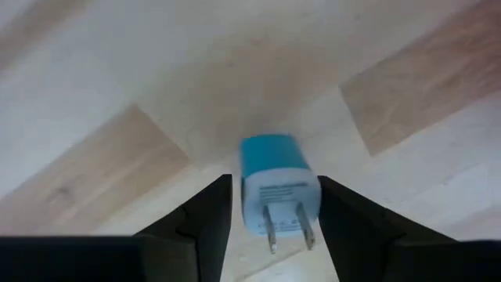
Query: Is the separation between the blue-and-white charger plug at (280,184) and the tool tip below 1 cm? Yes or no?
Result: No
